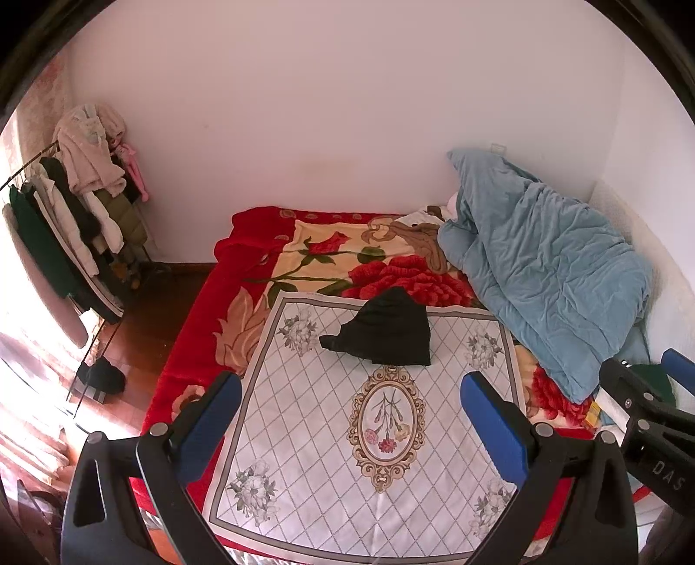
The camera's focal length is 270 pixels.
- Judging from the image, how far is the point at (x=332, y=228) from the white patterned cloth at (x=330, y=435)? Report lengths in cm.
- 90.4cm
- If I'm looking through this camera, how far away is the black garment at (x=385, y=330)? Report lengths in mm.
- 779mm
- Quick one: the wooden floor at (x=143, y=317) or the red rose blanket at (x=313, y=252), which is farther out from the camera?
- the wooden floor
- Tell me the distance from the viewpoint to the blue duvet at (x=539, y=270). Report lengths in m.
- 0.752m
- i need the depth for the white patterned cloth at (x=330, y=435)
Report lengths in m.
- 0.614m
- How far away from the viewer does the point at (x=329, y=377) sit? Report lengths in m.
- 0.734m
